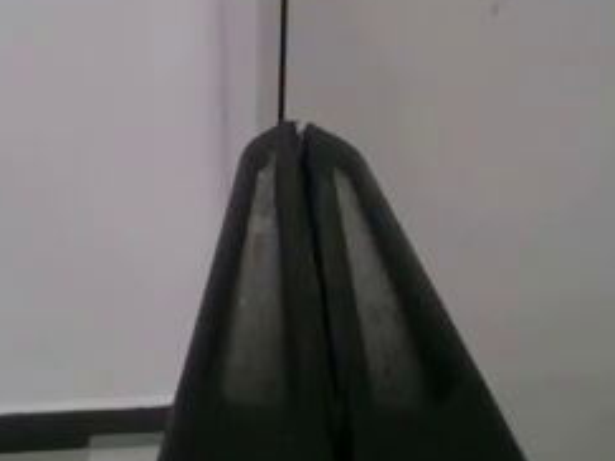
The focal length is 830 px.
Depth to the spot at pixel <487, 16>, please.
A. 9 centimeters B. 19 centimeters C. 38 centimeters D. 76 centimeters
C
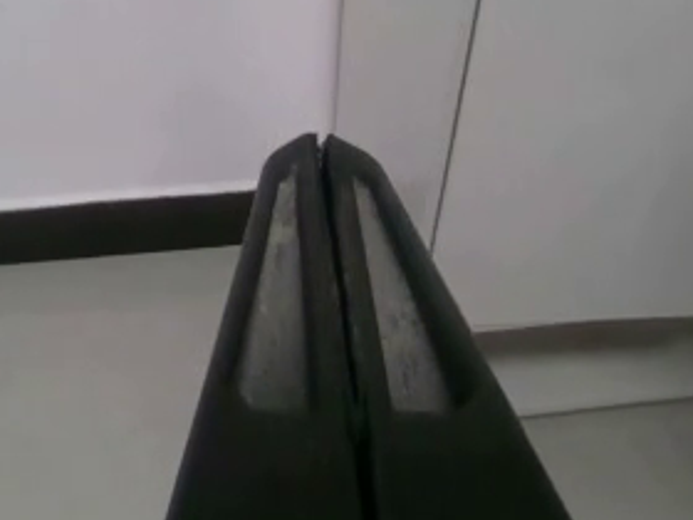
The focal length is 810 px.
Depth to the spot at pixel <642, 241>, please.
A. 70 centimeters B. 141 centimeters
A
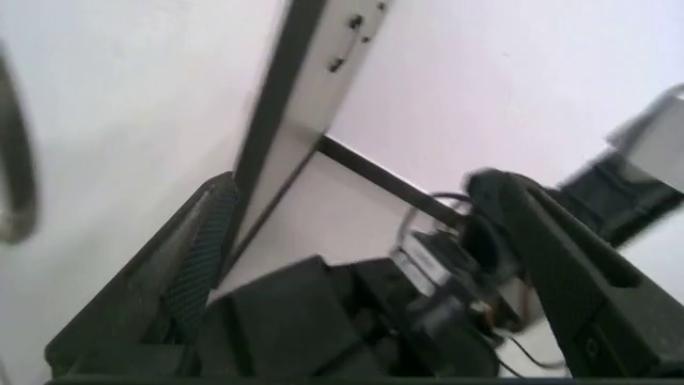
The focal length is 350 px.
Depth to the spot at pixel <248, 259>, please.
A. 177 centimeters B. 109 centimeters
B
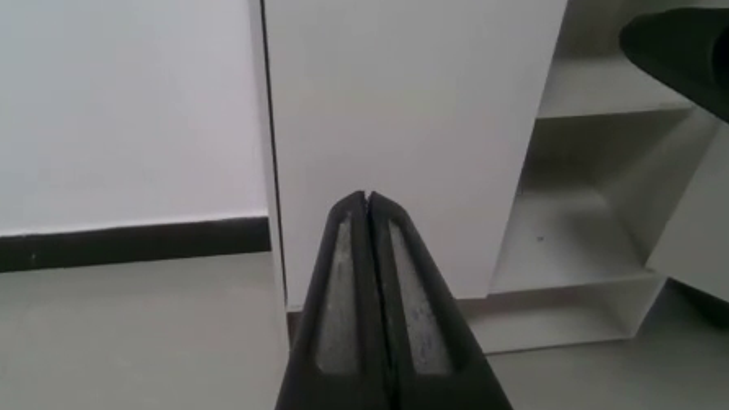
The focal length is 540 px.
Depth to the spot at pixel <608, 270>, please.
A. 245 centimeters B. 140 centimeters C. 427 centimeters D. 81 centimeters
D
